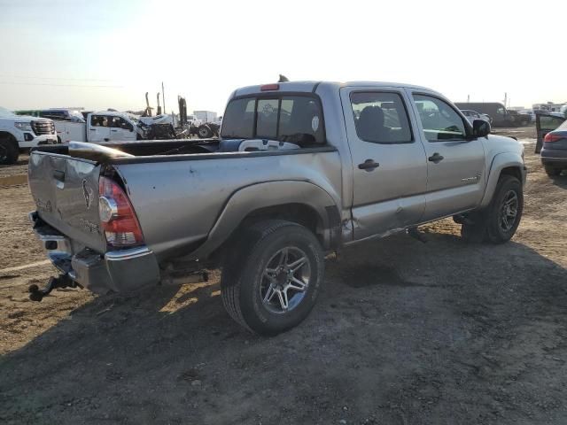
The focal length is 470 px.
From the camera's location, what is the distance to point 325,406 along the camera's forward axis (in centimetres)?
272

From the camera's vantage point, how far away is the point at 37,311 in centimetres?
399

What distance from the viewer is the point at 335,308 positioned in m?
4.05

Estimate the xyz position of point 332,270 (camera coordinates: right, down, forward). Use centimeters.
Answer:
(53, 62, 499)

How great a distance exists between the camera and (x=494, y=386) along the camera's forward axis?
2906mm

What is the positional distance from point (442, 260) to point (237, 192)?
3037mm

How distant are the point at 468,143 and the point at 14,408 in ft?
15.5

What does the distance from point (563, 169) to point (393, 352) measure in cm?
970

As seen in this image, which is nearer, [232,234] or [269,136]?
[232,234]

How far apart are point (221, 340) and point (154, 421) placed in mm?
968

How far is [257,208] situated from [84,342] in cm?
166

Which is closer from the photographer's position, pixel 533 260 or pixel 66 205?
pixel 66 205

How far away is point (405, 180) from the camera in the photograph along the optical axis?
14.4 feet

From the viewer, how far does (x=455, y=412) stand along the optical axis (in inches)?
105

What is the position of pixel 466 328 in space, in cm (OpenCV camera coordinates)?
(145, 91, 368)

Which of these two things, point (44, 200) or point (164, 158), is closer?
point (164, 158)

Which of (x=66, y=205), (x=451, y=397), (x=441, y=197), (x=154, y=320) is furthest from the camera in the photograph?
(x=441, y=197)

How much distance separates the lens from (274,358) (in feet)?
10.7

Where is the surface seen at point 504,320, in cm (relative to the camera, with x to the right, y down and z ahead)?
(181, 88, 380)

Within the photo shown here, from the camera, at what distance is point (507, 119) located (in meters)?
41.2

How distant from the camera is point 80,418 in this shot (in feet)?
8.72

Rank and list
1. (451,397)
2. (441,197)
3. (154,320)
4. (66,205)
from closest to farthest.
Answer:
(451,397) < (66,205) < (154,320) < (441,197)

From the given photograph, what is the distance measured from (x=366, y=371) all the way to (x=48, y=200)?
8.91 ft
